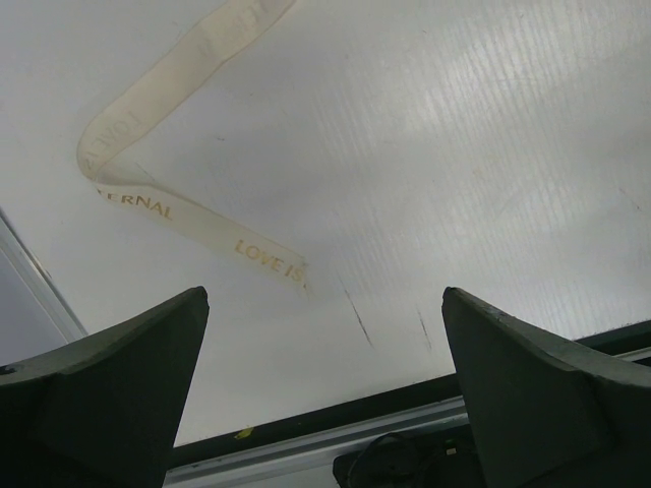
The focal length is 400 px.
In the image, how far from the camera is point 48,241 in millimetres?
284

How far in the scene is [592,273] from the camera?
254 millimetres

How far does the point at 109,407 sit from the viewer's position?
8.3cm

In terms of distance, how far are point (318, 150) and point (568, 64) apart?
145 mm

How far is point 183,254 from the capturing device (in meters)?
0.278

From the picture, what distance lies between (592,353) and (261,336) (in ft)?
0.787

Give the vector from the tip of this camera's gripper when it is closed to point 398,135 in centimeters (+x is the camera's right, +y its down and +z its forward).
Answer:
(4.3, -8.5, 8.7)

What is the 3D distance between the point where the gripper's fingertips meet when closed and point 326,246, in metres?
0.118

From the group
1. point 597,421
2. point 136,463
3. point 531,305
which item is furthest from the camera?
point 531,305

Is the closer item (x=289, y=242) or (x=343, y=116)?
(x=343, y=116)

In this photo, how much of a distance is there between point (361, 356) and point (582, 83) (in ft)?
0.718

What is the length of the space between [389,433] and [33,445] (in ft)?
0.984

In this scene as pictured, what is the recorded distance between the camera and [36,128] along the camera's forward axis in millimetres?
255

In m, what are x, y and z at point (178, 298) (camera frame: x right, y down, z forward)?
(-0.048, 0.015, 0.128)

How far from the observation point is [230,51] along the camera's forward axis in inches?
8.98

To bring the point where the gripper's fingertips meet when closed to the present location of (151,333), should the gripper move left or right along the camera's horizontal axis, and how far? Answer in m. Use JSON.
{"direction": "left", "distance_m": 0.044}

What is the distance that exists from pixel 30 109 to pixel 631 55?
1.158 feet

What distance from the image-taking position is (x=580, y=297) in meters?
0.260

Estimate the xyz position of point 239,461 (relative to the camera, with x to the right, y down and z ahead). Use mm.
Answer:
(-79, 188, 354)

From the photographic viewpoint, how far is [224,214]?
264 mm

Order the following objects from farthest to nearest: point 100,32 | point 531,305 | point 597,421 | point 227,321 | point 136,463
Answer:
point 227,321, point 531,305, point 100,32, point 136,463, point 597,421

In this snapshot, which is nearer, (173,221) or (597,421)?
(597,421)

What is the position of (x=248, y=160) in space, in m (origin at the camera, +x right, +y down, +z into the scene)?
(-0.050, -0.057, 0.250)

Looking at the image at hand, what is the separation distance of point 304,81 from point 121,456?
0.205 meters

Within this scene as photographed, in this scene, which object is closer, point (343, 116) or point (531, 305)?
point (343, 116)

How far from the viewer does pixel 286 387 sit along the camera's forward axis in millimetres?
311

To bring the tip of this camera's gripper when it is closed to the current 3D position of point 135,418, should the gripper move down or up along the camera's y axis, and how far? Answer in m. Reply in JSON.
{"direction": "down", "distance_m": 0.023}
